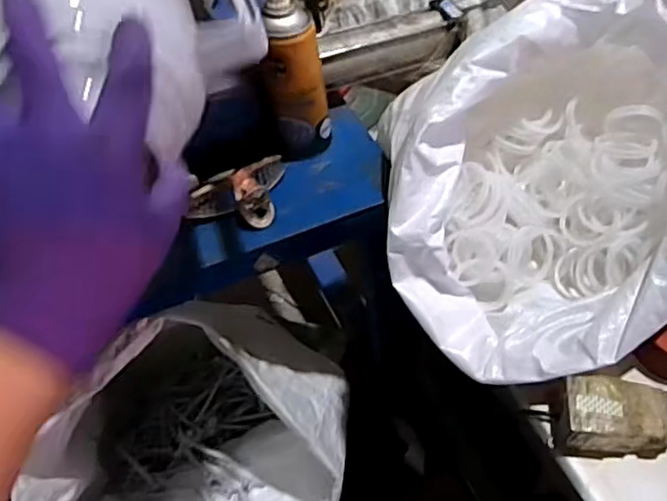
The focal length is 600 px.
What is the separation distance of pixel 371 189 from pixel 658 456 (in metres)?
0.421

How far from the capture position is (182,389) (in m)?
1.117

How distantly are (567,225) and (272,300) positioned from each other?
916 mm

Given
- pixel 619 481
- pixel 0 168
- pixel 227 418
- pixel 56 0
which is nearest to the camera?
pixel 0 168

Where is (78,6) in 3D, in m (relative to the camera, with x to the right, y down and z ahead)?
(-0.149, -0.147, 0.416)

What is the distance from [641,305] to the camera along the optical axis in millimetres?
520

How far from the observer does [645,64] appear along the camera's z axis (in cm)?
59.2

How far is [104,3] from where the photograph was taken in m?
0.427

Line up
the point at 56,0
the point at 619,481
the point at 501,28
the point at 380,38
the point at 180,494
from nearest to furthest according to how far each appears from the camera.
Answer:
1. the point at 56,0
2. the point at 619,481
3. the point at 501,28
4. the point at 380,38
5. the point at 180,494

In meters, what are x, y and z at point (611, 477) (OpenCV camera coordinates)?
(0.259, 0.213, 0.512)

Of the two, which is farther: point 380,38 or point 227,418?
point 227,418

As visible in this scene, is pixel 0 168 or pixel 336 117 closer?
pixel 0 168

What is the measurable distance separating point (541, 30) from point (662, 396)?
1.223 feet

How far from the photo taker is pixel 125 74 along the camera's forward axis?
363mm

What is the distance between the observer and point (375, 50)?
78.0 centimetres

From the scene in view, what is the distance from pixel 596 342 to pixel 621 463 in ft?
0.387

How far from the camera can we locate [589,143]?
0.615 m

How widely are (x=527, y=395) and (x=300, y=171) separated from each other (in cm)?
36.7

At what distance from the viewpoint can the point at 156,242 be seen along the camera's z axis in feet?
1.178

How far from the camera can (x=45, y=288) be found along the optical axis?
318 millimetres

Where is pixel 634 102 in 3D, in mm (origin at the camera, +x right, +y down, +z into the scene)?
(324, -160, 608)

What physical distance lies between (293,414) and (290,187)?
282 millimetres

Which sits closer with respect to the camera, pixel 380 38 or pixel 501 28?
pixel 501 28
